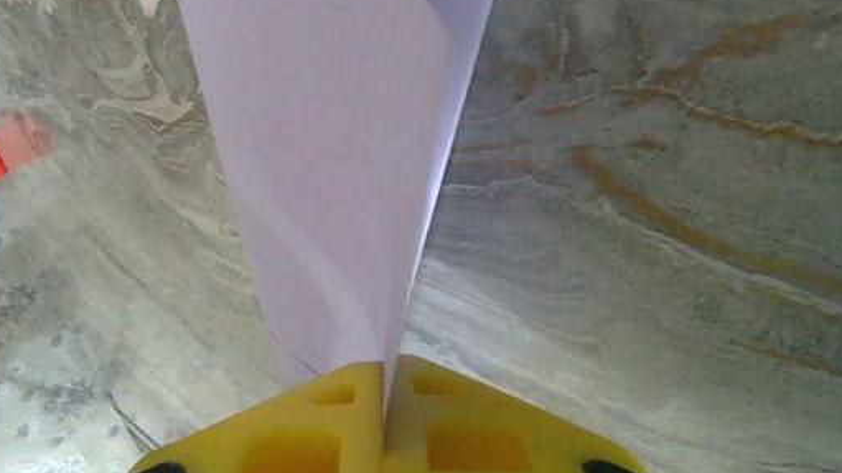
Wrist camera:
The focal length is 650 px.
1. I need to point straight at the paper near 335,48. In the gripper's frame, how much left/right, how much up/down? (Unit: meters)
0.007 m left and 0.043 m up.
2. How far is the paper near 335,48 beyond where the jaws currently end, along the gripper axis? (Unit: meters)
Approximately 0.028 m.
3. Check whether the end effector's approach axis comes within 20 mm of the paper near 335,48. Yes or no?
No.
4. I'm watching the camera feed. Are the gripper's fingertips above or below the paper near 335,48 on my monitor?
Below.
